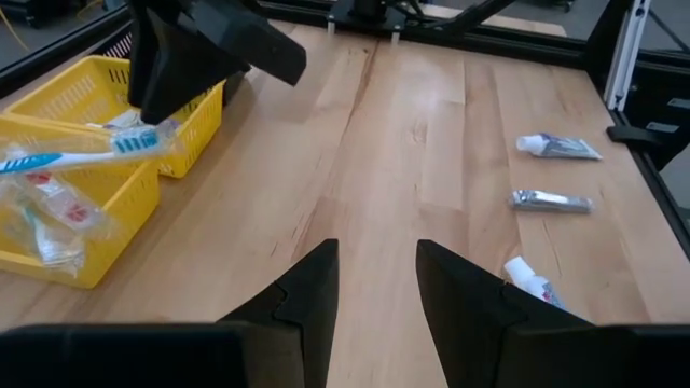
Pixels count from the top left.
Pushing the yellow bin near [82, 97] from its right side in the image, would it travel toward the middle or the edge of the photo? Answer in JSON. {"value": "the edge"}
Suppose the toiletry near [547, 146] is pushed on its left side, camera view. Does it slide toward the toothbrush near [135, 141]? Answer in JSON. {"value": "no"}
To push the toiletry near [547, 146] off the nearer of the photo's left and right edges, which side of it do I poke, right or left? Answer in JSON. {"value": "left"}
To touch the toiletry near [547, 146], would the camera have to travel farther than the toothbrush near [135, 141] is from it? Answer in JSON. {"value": "yes"}
